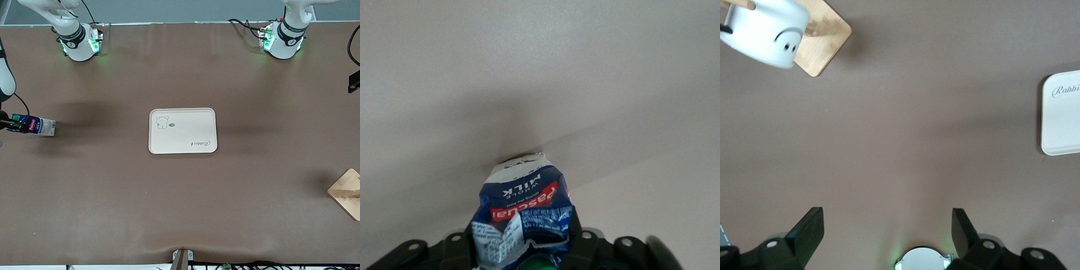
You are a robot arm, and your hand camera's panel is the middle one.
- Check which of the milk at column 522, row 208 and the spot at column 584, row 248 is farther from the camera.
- the milk at column 522, row 208
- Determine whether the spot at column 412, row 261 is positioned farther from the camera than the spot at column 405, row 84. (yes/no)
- no
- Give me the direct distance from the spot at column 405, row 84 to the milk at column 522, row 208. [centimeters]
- 22.0 centimeters
